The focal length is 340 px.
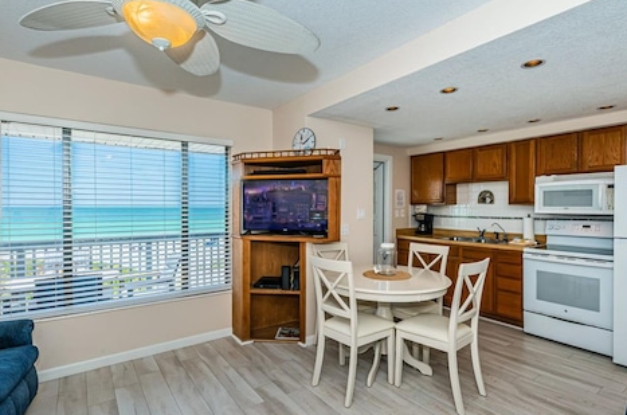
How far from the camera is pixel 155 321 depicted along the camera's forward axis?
3.24 metres

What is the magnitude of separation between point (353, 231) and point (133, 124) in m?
2.36

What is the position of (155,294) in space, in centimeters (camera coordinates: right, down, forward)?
(-152, 85, 328)

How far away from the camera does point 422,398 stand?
2.35m

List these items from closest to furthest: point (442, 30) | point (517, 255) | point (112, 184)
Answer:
point (442, 30), point (112, 184), point (517, 255)

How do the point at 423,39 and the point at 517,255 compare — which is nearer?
the point at 423,39

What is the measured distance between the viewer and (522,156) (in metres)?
4.04

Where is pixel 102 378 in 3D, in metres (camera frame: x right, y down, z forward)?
(-1.72, 1.40, 2.75)

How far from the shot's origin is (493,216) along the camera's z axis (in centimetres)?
461

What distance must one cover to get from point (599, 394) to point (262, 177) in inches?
129

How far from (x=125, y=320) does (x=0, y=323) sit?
2.92 ft

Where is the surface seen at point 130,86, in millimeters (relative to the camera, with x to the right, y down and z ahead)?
(-1641, -1076, 3192)

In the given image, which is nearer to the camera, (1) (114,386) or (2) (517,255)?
(1) (114,386)

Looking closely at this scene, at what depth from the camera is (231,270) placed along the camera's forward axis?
3711 millimetres

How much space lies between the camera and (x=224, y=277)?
3.70 meters

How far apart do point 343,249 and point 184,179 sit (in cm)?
175

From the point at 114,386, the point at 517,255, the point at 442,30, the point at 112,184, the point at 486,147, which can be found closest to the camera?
the point at 442,30

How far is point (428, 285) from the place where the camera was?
8.17ft

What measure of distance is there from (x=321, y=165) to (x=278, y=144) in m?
0.71

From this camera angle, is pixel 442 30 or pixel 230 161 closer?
pixel 442 30

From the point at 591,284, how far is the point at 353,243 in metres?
2.28

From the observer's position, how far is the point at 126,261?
3.16 meters

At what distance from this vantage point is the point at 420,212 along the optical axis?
17.7 ft
